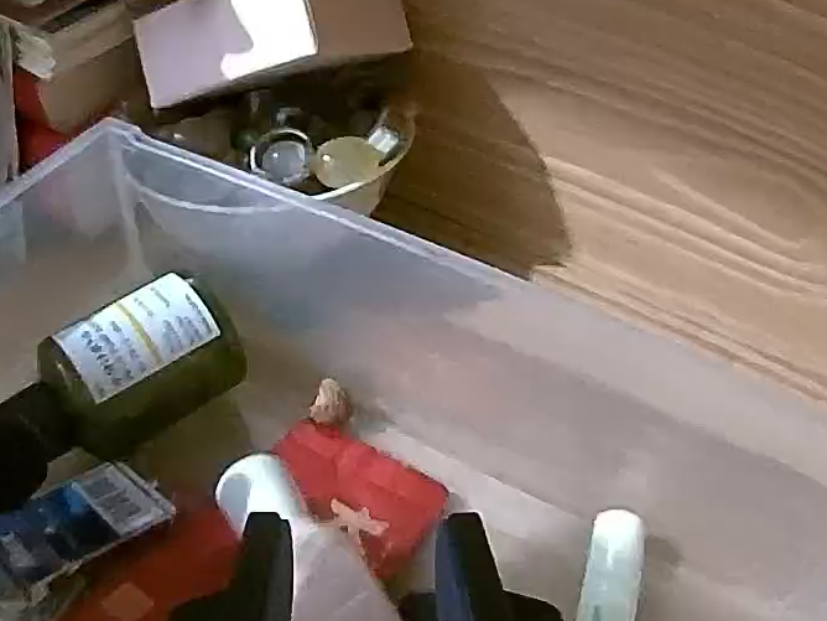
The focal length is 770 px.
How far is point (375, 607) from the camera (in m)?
0.164
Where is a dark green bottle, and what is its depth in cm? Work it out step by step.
Position in the image: (159, 352)
Edge pixels: (65, 409), (226, 312)
Size in the image = √((226 − 65)² + (409 − 312)²) = 188 px
Actual size ≈ 5.4 cm
Distance from the camera = focal length × actual size ÷ size in the image = 770 × 5.4 ÷ 188 = 22.1 cm
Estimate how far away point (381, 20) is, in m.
0.257
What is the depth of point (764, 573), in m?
0.193
